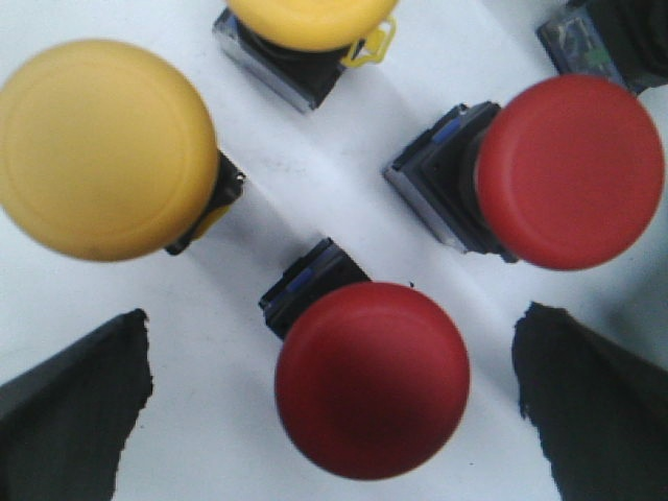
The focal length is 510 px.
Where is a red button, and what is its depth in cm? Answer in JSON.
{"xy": [571, 157], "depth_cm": 9.8}
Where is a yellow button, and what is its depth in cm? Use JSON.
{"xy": [110, 150], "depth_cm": 8.7}
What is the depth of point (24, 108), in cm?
8.5
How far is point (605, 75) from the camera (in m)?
0.157
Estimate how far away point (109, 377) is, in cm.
8.6
